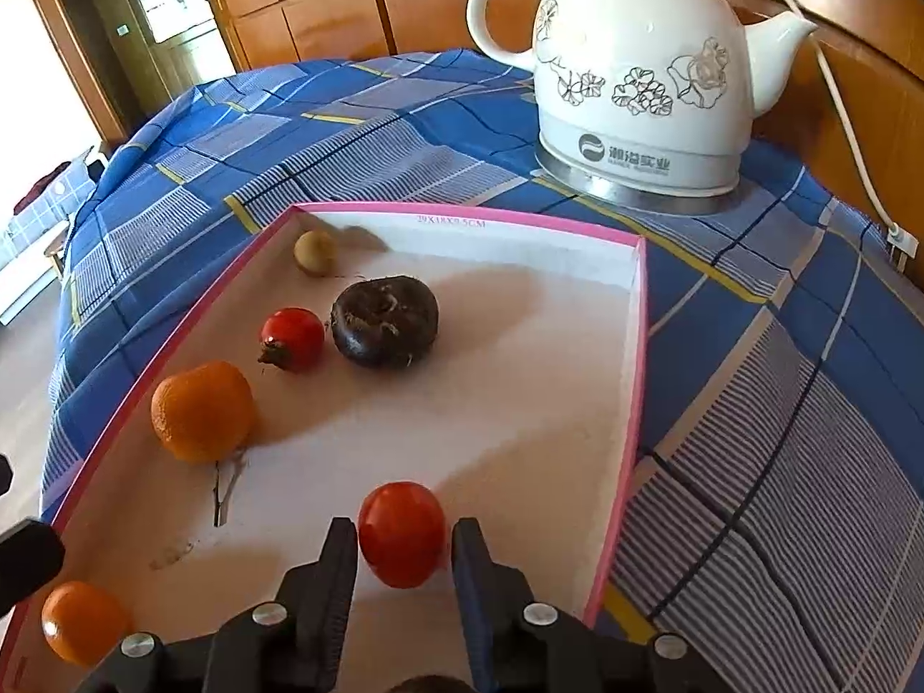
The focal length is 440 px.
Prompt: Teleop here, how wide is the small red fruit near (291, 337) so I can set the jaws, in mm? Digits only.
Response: 28

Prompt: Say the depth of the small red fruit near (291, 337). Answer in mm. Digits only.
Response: 174

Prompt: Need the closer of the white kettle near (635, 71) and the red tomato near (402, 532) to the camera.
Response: red tomato

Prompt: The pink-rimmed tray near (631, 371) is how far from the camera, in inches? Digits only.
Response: 5.2

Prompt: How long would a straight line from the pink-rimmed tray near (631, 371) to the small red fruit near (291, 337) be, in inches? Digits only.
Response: 5.1

